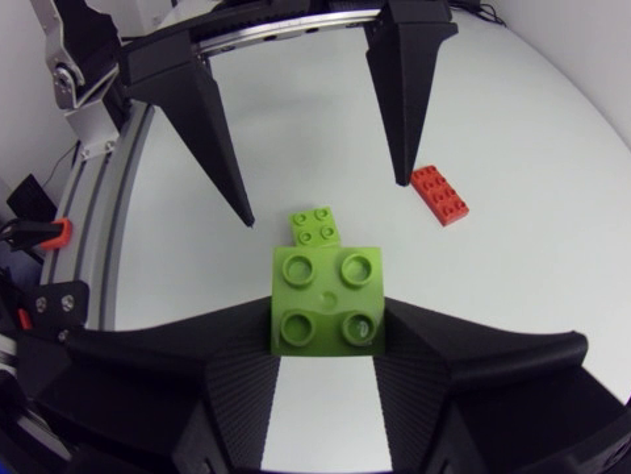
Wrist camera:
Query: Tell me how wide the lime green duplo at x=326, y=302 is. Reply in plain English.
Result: Side to side, the width of the lime green duplo at x=326, y=302 is about 3.1 cm.
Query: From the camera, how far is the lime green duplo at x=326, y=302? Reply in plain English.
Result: By my estimate, the lime green duplo at x=326, y=302 is 8.2 cm from the camera.
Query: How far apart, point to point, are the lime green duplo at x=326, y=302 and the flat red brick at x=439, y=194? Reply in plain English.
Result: Taking depth into account, the lime green duplo at x=326, y=302 and the flat red brick at x=439, y=194 are 21.8 cm apart.
